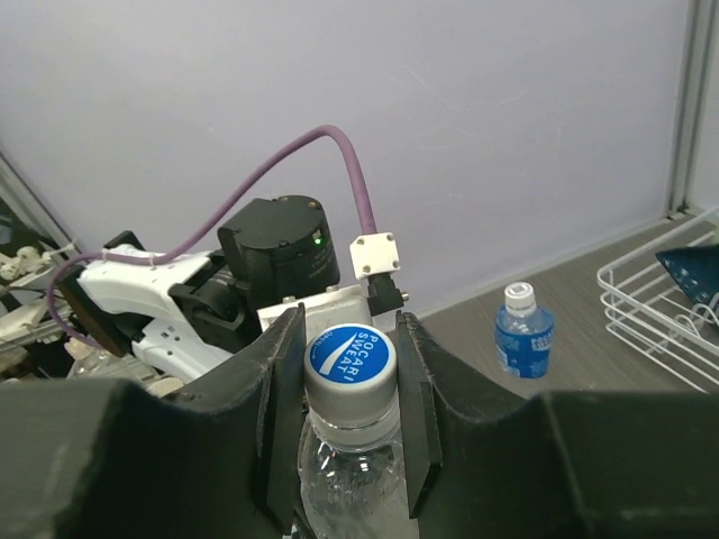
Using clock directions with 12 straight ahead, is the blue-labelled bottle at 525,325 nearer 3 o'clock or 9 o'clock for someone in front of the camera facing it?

9 o'clock

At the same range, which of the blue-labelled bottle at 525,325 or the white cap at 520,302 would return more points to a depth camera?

the blue-labelled bottle

